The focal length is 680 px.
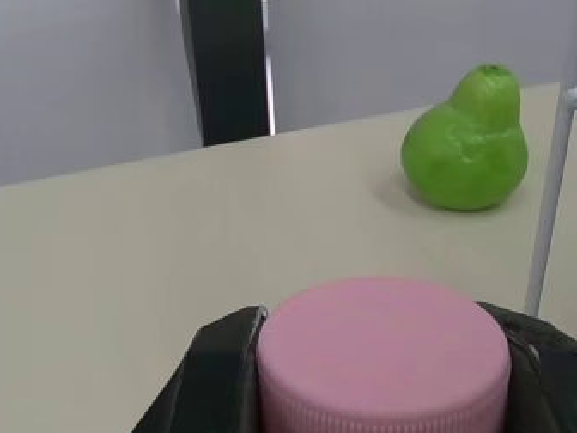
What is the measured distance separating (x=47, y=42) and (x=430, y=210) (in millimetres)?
374

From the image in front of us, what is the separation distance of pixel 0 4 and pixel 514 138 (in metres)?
0.427

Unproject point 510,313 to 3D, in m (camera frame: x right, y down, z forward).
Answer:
(0.029, 0.013, 0.087)

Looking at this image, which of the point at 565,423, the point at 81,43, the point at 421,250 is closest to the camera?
the point at 565,423

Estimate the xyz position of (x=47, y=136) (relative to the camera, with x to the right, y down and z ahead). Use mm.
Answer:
(-220, -72, 631)

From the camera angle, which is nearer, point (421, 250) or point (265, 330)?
point (265, 330)

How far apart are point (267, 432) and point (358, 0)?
2.176 ft

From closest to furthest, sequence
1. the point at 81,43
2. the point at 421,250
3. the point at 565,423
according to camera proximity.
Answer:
the point at 565,423 → the point at 421,250 → the point at 81,43

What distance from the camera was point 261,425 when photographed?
0.079 meters

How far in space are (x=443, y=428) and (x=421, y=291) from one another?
0.024 m

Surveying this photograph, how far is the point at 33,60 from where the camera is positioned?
0.600 metres

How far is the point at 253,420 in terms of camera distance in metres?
0.073

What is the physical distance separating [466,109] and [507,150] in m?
0.034

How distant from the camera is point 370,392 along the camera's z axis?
0.072 metres

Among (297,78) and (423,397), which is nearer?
(423,397)

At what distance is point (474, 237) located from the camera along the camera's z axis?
1.284 feet

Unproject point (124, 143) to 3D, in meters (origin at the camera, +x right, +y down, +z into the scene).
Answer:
(-0.158, -0.070, 0.666)

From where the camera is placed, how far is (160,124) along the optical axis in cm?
67.2

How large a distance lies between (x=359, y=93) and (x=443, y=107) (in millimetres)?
338

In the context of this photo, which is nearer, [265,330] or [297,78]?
[265,330]

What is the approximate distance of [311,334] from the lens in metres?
0.082

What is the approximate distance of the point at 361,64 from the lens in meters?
0.725

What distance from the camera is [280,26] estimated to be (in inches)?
26.50
